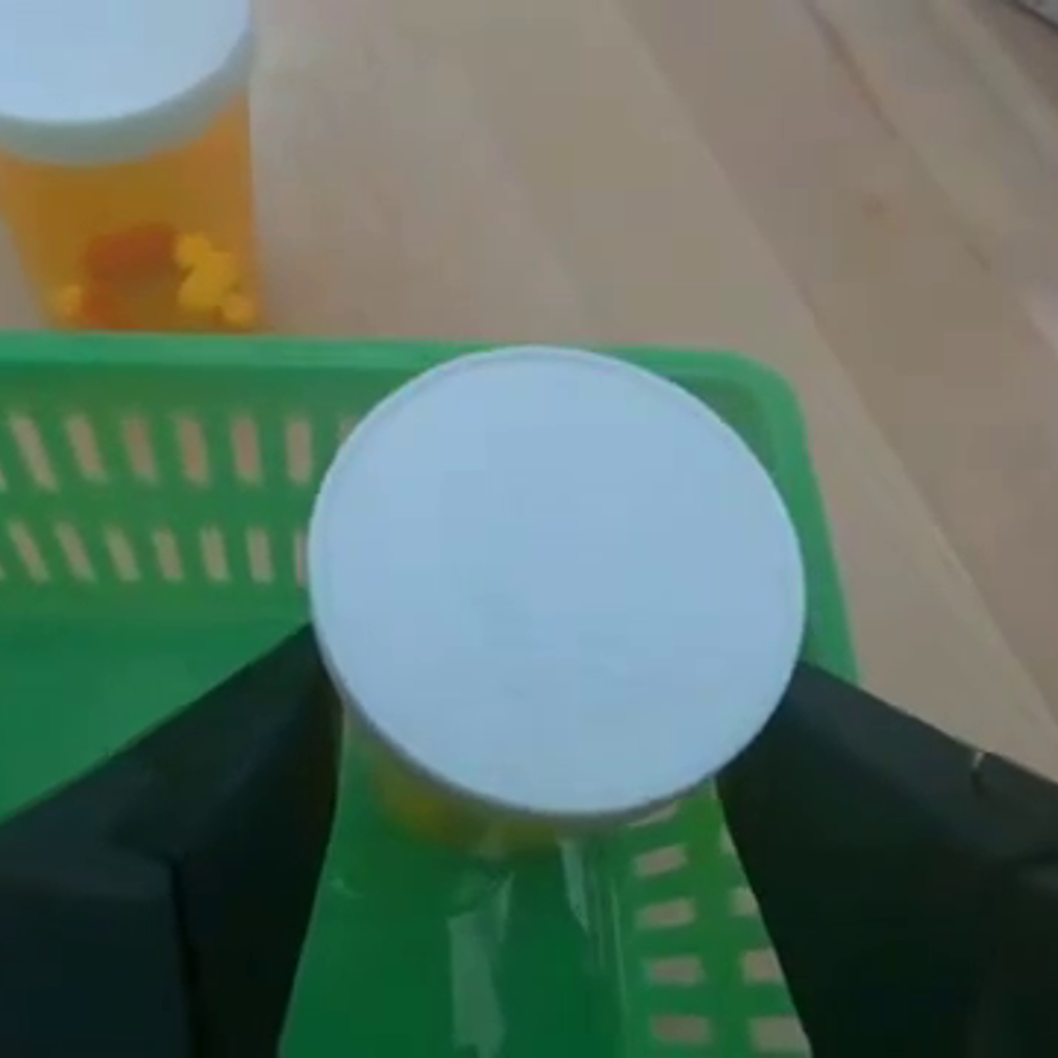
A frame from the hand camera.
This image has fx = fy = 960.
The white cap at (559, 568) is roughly 43 millimeters across.
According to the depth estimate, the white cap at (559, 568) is 85 millimeters from the camera.
